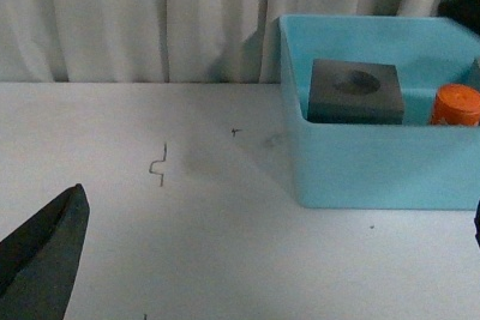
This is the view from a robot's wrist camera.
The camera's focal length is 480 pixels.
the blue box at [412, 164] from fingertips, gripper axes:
15 centimeters right, then 19 centimeters down, then 25 centimeters forward
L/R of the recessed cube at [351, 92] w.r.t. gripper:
Right
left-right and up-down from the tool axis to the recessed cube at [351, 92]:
11 centimeters right, then 17 centimeters down
